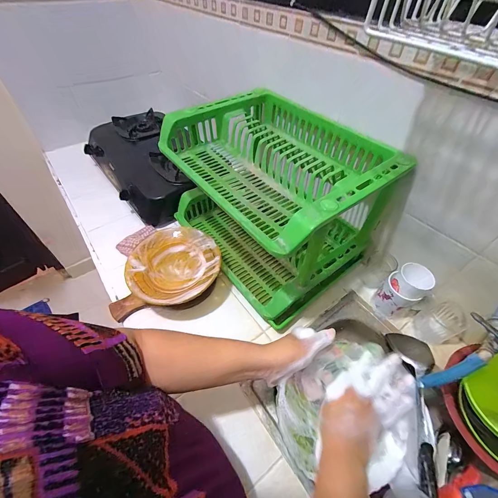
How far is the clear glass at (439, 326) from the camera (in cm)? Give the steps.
Edges: (411, 323), (467, 323)
Physical span ≈ 13.3 cm
Span in the image = 467 − 411 = 56 px
Focal length ≈ 250 px
Depth = focal length × physical span / span in the image = 250 × 13.3 / 56 = 59.4 cm
